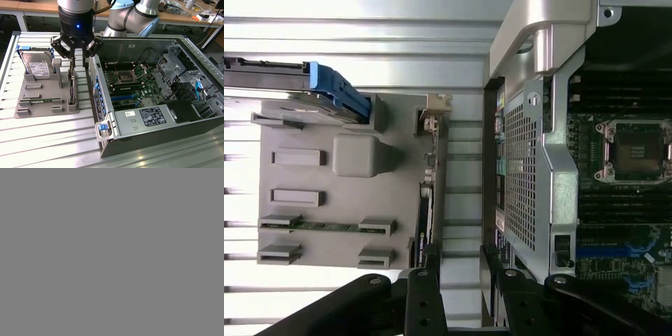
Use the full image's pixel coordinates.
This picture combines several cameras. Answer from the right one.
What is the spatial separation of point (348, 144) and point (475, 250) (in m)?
0.215

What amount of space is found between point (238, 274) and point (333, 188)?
0.532 ft

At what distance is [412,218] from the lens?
32.7 centimetres

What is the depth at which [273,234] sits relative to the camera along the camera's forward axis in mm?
318

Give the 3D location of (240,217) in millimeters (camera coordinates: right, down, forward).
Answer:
(-249, 55, 328)

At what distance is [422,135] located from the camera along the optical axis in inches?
12.34

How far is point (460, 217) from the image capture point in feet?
1.096

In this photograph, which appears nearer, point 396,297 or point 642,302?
point 396,297

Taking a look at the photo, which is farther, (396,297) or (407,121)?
(407,121)

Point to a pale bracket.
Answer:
[434, 112]

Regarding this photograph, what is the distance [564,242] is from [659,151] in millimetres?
239

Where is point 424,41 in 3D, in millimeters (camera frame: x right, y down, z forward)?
(-27, -154, 326)

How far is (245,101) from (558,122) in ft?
0.688

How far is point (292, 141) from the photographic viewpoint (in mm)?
314

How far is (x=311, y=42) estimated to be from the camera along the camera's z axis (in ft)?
1.060

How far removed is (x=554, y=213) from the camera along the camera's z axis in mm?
166

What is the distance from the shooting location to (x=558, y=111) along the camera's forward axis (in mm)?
179
